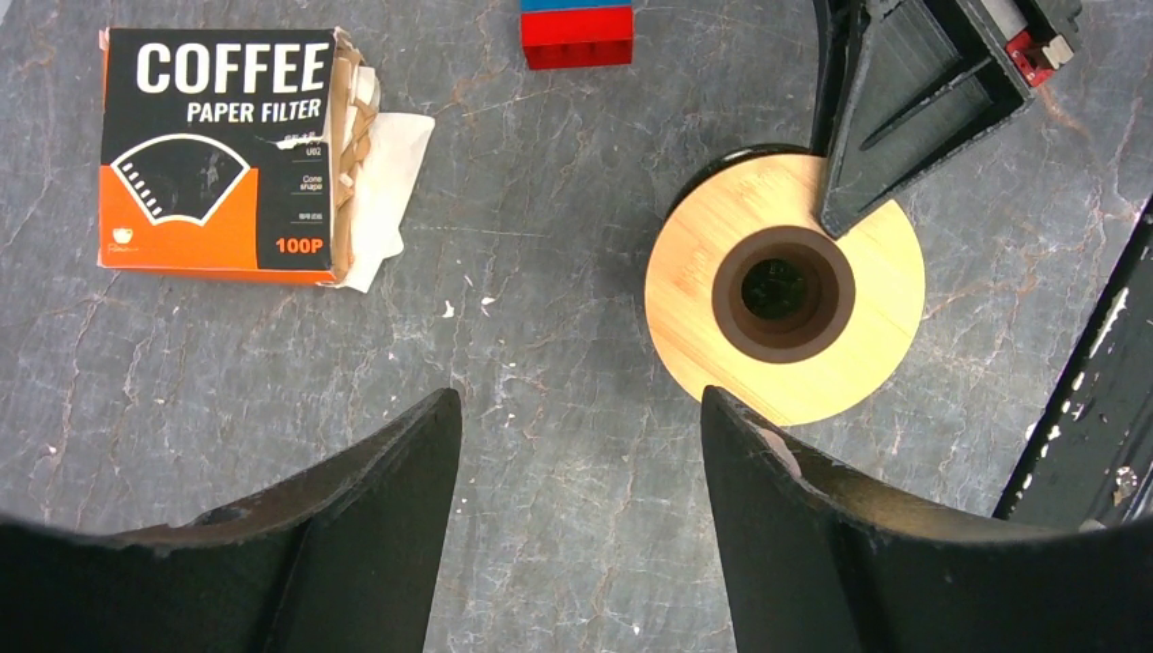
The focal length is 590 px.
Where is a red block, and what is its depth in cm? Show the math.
Position in the image: (578, 37)
Endpoints: (522, 41), (633, 34)
Size in pixels = √((633 − 522)² + (41 − 34)²) = 111 px
Real size ≈ 6.3 cm
Depth = focal length × real size / size in pixels = 590 × 6.3 / 111 = 33.5 cm
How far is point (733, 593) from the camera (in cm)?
11.7
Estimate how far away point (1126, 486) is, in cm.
34.3
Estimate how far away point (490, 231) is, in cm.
36.4
